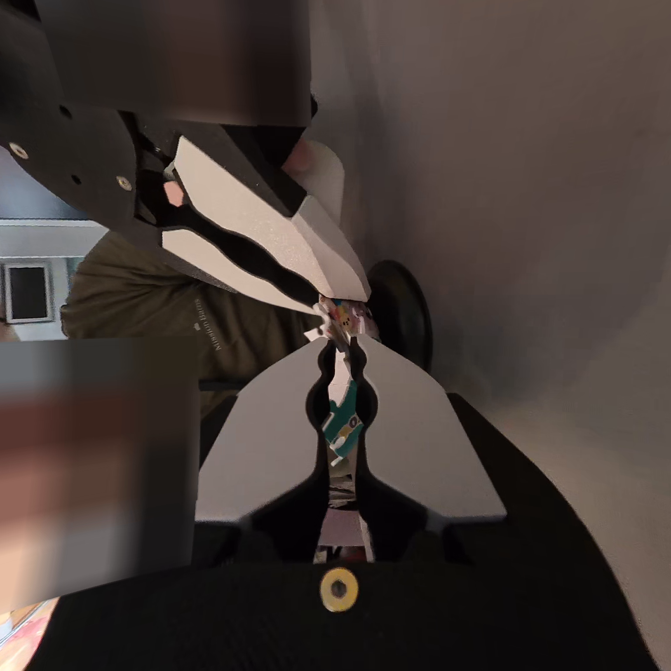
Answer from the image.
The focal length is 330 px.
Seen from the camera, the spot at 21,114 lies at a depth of 11.7 cm.
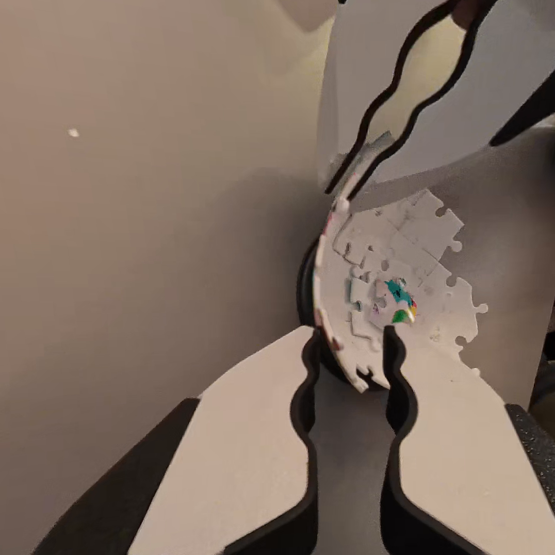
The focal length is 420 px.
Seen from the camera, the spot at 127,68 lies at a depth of 19.6 cm.
